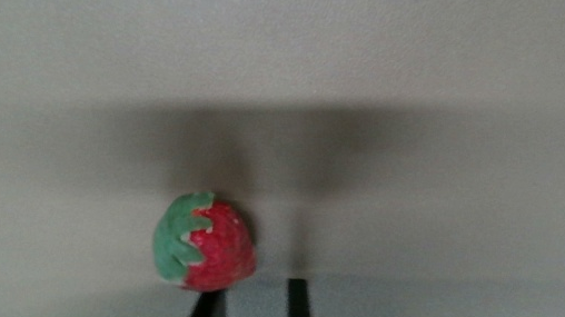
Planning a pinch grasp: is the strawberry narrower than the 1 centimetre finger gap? no
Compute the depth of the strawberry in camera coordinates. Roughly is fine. roughly 13 centimetres
